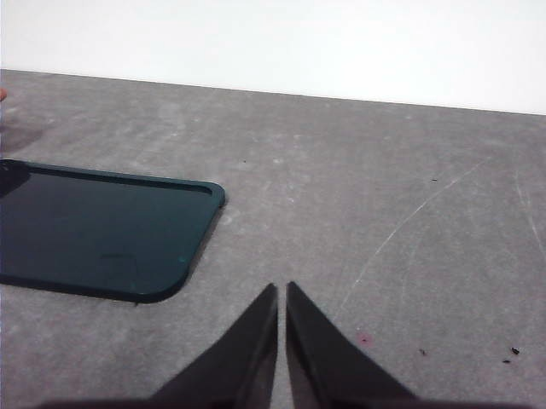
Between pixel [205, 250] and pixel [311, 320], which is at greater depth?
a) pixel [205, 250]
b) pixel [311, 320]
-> a
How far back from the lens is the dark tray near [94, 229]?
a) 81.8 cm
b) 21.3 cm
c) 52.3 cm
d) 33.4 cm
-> d
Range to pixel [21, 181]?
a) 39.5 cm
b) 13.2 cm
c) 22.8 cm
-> a
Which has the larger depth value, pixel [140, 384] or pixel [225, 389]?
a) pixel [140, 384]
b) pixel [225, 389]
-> a
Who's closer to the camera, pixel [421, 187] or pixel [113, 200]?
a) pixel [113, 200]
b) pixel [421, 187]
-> a
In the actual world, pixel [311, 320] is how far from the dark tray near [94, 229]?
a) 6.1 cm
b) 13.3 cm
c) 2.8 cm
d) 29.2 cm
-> d
